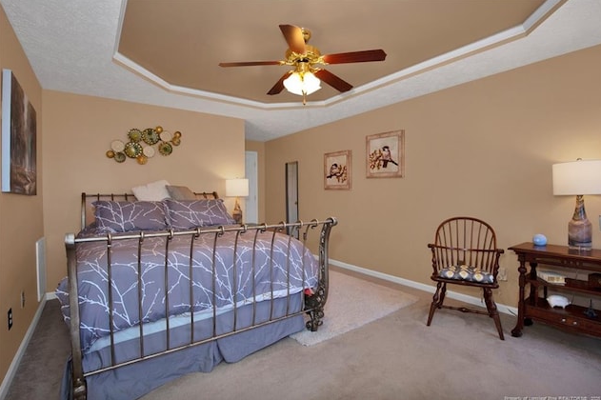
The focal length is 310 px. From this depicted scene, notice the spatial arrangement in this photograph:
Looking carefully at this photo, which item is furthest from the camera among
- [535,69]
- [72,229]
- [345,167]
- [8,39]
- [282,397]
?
[345,167]

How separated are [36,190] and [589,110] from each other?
5031 millimetres

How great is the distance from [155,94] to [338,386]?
3712 millimetres

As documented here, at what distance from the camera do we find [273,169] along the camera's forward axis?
21.3ft

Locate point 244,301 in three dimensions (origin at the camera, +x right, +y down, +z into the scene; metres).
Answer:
(-0.40, 0.73, 2.20)

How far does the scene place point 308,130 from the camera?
18.2 feet

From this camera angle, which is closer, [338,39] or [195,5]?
[195,5]

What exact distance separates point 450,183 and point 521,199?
72cm

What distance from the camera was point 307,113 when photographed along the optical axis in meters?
4.72

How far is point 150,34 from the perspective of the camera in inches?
101

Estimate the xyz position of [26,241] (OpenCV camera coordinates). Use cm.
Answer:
(-228, 34, 256)

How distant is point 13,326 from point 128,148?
2434 mm

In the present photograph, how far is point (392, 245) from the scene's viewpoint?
414 cm

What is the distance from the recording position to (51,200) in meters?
3.54

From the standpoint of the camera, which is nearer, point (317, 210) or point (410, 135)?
point (410, 135)

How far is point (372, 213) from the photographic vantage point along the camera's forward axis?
4.42 m

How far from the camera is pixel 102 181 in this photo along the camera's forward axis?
12.6ft

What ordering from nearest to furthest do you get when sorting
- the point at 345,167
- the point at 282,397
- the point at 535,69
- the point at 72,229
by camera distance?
1. the point at 282,397
2. the point at 535,69
3. the point at 72,229
4. the point at 345,167

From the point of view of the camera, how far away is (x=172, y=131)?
4353 mm

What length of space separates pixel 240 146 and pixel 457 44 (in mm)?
3311

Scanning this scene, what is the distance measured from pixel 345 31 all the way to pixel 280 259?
1.94 meters

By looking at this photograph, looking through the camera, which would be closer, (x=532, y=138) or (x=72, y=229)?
(x=532, y=138)

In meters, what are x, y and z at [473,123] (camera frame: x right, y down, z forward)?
(1.87, -0.83, 3.29)
